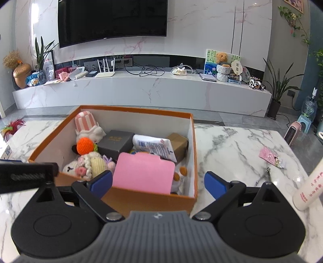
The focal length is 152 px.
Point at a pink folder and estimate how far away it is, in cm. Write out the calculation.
Location: (143, 173)
Opposite edges: (115, 167), (173, 177)
Span in the image = √((173 - 115)² + (177 - 167)²) = 59 px
Actual span ≈ 9.7 cm
Depth = focal length × actual span / span in the image = 152 × 9.7 / 59 = 25.0 cm
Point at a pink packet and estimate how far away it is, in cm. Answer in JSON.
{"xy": [270, 158], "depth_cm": 36.8}
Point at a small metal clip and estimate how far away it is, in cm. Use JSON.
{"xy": [267, 172], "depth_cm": 32.7}
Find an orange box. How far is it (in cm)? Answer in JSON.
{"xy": [153, 198], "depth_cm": 17.5}
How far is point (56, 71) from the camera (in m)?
1.38
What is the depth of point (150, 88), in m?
1.34
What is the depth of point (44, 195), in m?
0.07
